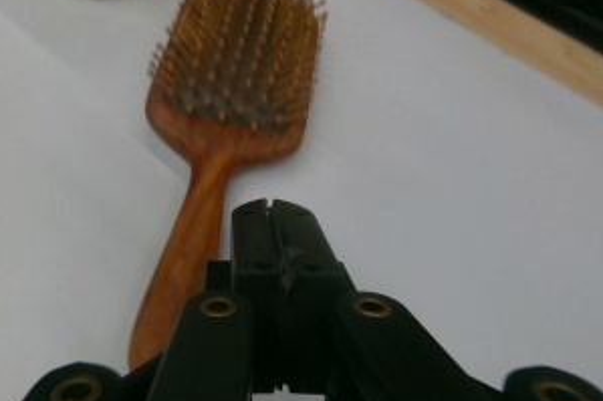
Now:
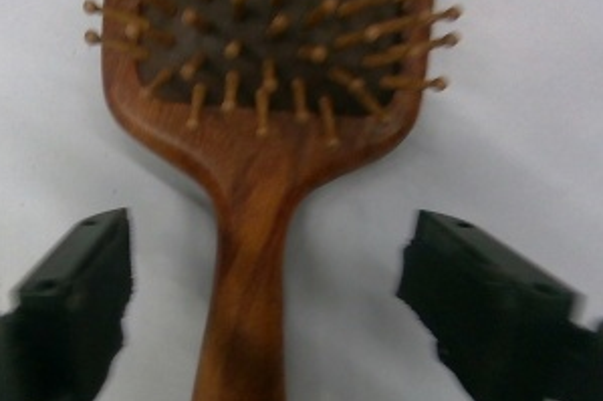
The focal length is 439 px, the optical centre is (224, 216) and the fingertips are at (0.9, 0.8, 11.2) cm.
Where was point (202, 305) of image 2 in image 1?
[178, 207]
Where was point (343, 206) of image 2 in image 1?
[261, 189]
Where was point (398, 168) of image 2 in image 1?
[293, 178]
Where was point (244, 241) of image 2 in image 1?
[205, 176]
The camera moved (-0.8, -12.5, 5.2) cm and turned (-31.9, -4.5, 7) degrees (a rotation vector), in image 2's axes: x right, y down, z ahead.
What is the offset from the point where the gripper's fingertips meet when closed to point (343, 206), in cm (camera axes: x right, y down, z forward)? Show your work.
Same point in image 1: (261, 189)
Lens distortion: small
With the camera's turn undone = (261, 189) rotated by (31.9, 4.5, -7) degrees = (287, -106)
Shift in y = -106 - 206 = -312 px
Pixels from centre = -106 - 216 = -322 px
Depth = (focal length · move down - pixels from centre · move ahead) / shift = (439 · (-12.5) - (-322) · 5.2) / (-312) = (-5487.5 - (-1674.4)) / (-312) = -3813.1 / (-312) = 12.2 cm
Right of the camera = (x - centre x) · depth / focal length = (343 - 224) · 12.2 / 439 = 3.3 cm
Down from the camera = (y - centre y) · depth / focal length = (206 - 216) · 12.2 / 439 = -0.3 cm
From the fingertips = (right, down, depth) - fingertips = (3.3, -0.3, 12.2) - (0.9, 0.8, 11.2) = (2.4, -1.1, 1.0) cm
Is that point where the fingertips would close? maybe
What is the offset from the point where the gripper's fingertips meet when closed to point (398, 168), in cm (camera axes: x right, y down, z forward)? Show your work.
Same point in image 1: (293, 178)
Lens distortion: small
With the camera's turn undone = (293, 178) rotated by (31.9, 4.5, -7) degrees = (328, -130)
Shift in y = -130 - 168 = -298 px
Pixels from centre = -130 - 216 = -346 px
Depth = (focal length · move down - pixels from centre · move ahead) / shift = (439 · (-12.5) - (-346) · 5.2) / (-298) = (-5487.5 - (-1799.2)) / (-298) = -3688.3 / (-298) = 12.4 cm
Right of the camera = (x - centre x) · depth / focal length = (398 - 224) · 12.4 / 439 = 4.9 cm
Down from the camera = (y - centre y) · depth / focal length = (168 - 216) · 12.4 / 439 = -1.4 cm
From the fingertips = (right, down, depth) - fingertips = (4.9, -1.4, 12.4) - (0.9, 0.8, 11.2) = (4.0, -2.2, 1.2) cm
Is that point where the fingertips would close? no
